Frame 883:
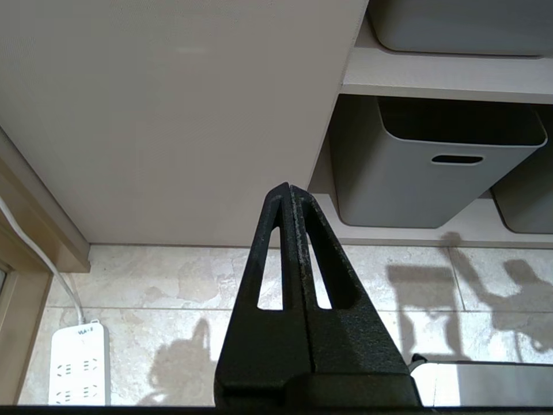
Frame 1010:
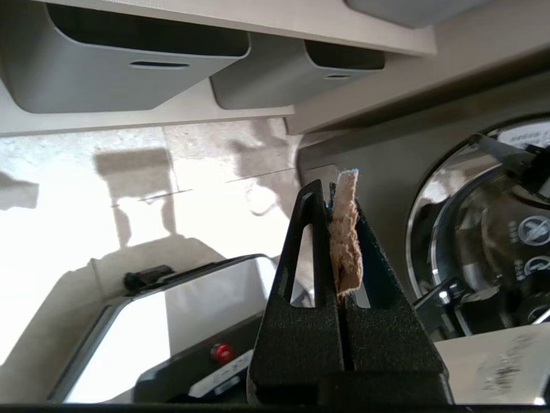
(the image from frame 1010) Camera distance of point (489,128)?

The distance from the camera to point (489,128) is 67.6 cm.

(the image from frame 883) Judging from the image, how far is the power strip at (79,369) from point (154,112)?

Between the power strip at (79,369) and point (154,112), the distance is 50.1 cm.

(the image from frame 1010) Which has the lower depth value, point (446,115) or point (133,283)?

Out of point (446,115) and point (133,283), closest to the camera is point (133,283).

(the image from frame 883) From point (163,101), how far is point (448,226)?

Measured in 3D, the distance from point (163,101) to point (448,226) is 69.8 cm.

